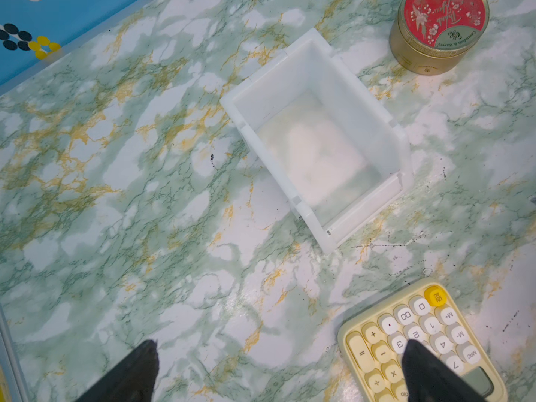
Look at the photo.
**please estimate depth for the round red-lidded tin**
0.290 m

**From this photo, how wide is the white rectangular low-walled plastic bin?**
0.119 m

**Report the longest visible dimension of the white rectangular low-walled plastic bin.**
0.184 m

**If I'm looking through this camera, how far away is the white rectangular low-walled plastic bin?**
0.317 m

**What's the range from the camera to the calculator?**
0.258 m

